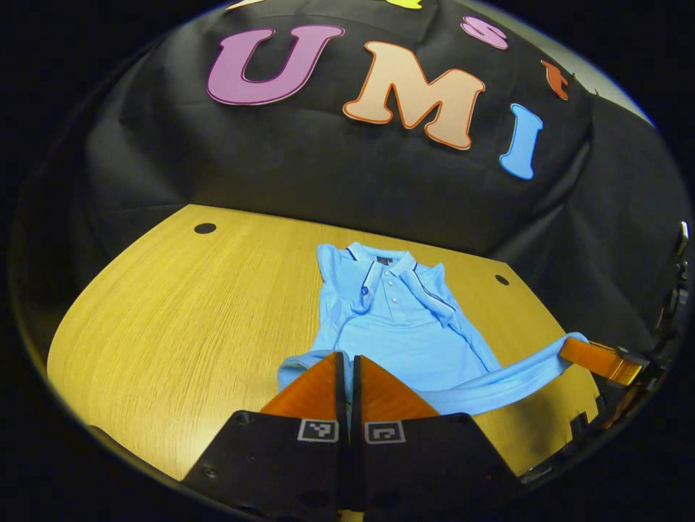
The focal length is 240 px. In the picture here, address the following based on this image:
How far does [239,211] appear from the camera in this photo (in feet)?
1.854

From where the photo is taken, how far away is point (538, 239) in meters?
0.656

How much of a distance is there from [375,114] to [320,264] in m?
0.390

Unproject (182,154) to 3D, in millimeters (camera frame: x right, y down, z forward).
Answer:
(-419, -307, 412)

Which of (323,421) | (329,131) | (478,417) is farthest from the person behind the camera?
(329,131)

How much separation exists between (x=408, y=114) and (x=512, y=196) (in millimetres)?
418

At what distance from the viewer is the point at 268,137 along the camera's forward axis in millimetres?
429

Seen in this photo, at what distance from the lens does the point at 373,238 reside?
1.999 feet

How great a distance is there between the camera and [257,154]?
0.455 metres

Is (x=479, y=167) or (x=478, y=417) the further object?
(x=479, y=167)

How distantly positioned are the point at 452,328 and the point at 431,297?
2.96 inches

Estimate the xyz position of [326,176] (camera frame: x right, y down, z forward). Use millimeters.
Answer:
(-49, -225, 510)

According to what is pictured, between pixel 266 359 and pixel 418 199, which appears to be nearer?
pixel 266 359

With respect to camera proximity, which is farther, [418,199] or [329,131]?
[418,199]

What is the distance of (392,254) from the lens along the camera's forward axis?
0.536 meters

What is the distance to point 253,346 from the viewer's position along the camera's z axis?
25.1 centimetres

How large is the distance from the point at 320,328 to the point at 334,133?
17.45 inches

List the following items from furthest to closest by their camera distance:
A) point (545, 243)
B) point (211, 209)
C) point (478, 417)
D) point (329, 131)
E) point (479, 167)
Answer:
point (545, 243) > point (211, 209) > point (479, 167) > point (329, 131) > point (478, 417)

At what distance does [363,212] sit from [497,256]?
1.734 ft

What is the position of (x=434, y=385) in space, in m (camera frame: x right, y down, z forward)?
(0.116, 0.189, 0.252)

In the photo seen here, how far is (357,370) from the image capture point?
116 mm

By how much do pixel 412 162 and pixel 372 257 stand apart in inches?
10.85

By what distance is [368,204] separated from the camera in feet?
1.862
